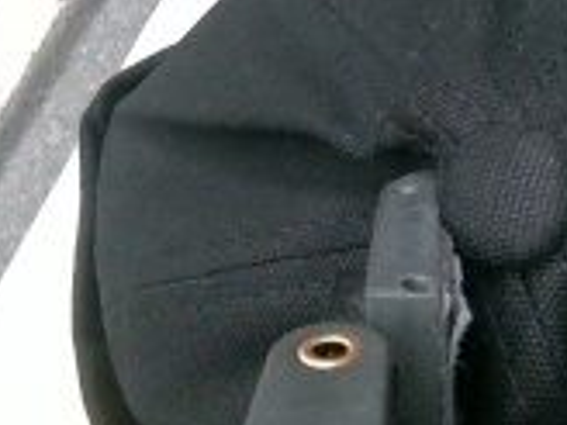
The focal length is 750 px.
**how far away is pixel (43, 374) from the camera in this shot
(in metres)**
0.521 metres.

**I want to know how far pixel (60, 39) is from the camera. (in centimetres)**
156.1 centimetres.

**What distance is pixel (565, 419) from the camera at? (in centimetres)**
8.8 centimetres.

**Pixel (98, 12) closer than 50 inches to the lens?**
Nope.

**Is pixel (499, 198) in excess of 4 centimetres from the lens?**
Yep.

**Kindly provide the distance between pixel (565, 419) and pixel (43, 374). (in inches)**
18.8 inches.

